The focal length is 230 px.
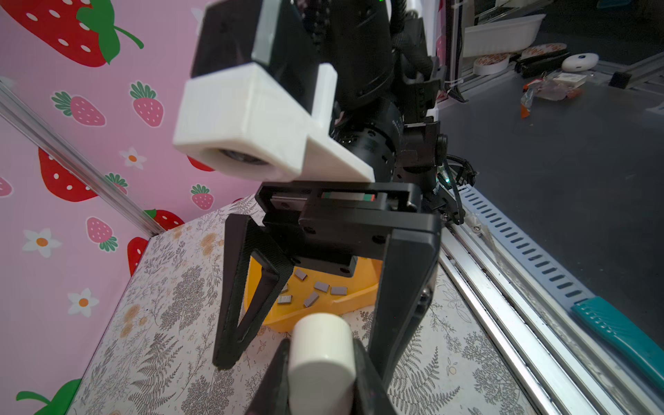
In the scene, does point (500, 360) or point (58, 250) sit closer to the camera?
point (500, 360)

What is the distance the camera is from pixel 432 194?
1.457 ft

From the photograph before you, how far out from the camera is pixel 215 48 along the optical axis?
0.064 meters

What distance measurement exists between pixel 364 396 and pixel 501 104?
749 mm

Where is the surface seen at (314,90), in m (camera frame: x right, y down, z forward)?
(-0.003, -0.042, 0.082)

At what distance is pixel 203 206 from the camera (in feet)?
2.542

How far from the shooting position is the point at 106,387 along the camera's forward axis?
1.411 feet

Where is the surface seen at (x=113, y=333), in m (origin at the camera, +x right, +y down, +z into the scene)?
(-0.467, 0.242, 0.517)

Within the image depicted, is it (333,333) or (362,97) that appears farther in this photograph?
(362,97)

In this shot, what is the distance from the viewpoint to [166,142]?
62.9cm

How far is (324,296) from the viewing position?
1.313 ft

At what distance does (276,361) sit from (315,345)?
16mm

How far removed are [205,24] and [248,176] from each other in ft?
0.141

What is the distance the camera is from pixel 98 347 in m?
0.532

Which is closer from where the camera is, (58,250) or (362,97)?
(362,97)

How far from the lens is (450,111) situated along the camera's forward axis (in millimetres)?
640

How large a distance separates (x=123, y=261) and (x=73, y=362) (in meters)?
0.248

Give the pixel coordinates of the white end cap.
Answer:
(321, 356)
